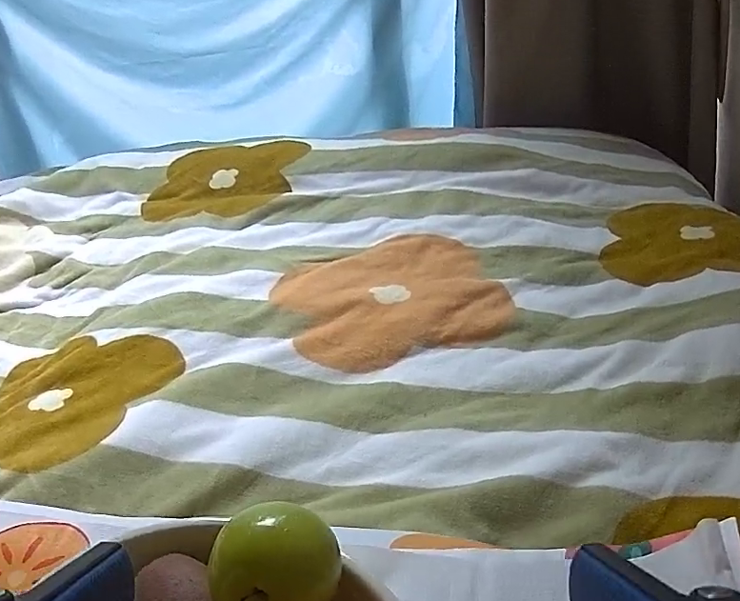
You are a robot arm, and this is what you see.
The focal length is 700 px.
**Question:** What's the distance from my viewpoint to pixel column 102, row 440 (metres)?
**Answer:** Close to 0.651 metres.

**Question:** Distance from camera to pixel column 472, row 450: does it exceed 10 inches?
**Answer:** Yep

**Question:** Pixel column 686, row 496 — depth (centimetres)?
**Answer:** About 54.8 centimetres.

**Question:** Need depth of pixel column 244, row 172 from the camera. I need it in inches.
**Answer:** 46.1 inches.

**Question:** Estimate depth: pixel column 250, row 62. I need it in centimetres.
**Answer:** Roughly 149.6 centimetres.

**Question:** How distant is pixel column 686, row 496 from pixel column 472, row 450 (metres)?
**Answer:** Best guess: 0.196 metres.

